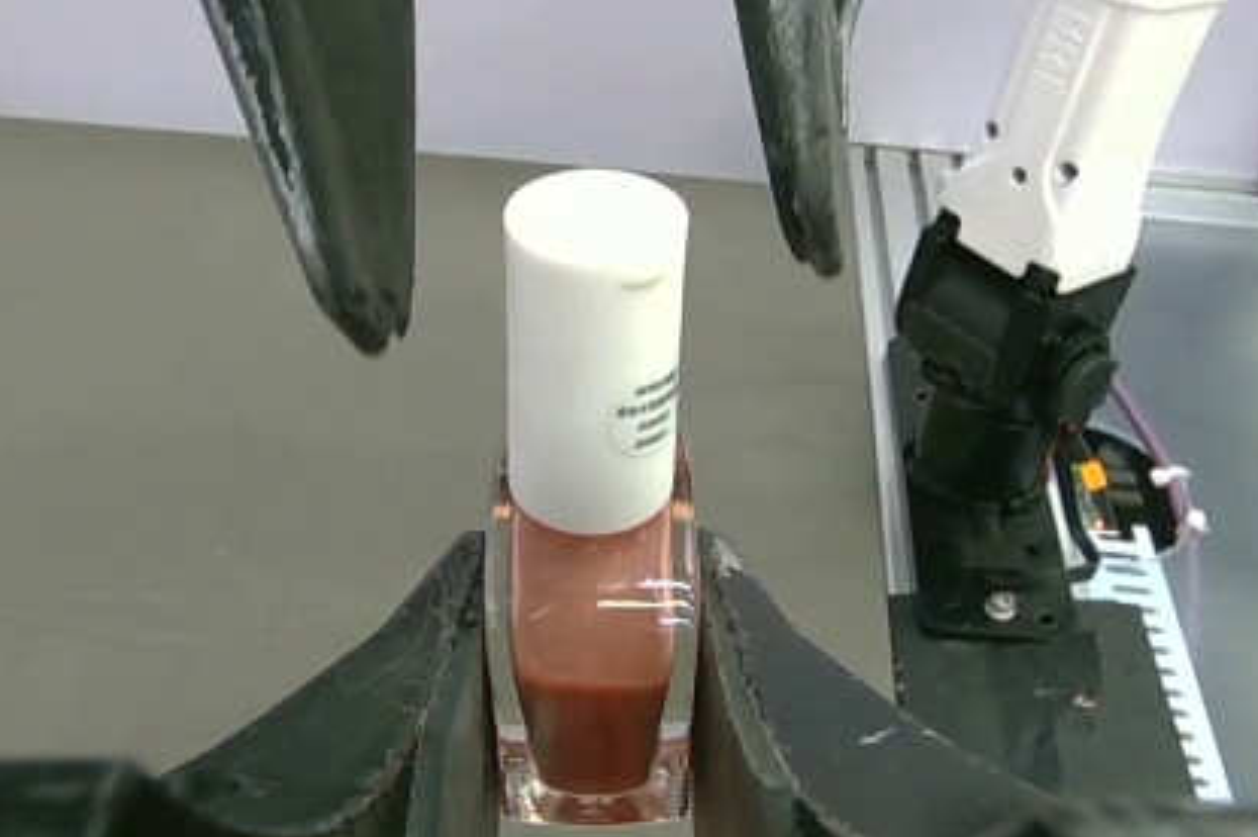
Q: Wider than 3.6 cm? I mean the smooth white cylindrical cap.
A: no
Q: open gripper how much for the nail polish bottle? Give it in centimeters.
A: Somewhere near 1.9 cm.
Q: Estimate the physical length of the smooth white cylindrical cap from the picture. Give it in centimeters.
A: It's about 3.3 cm long.
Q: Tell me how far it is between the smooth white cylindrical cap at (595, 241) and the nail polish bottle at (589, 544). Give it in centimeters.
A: I'd say 3.0 cm.
